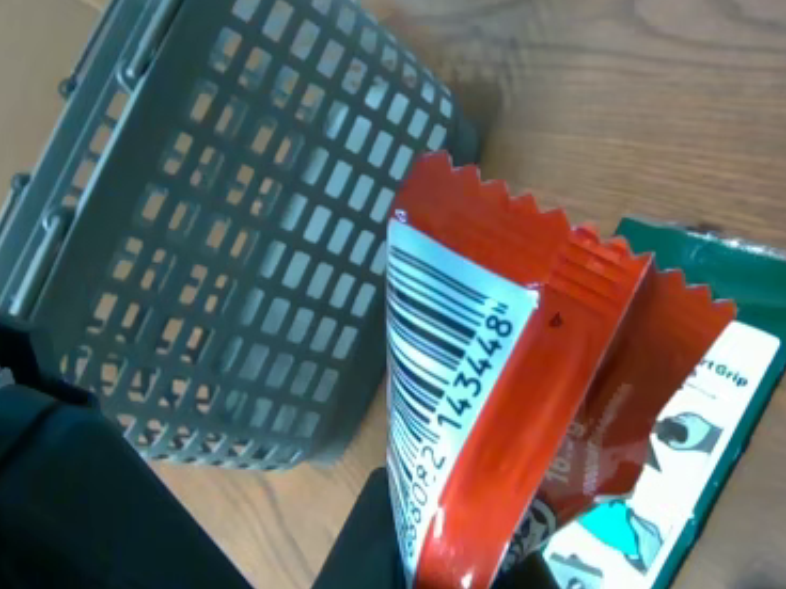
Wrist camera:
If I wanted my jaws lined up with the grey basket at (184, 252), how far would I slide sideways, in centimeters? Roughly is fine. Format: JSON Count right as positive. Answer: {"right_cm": -15}
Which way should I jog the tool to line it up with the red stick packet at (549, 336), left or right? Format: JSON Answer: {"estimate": "right"}
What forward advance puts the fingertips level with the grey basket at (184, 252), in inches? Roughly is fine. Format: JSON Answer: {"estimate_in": 13}
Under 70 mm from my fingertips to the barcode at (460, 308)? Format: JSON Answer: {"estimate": true}
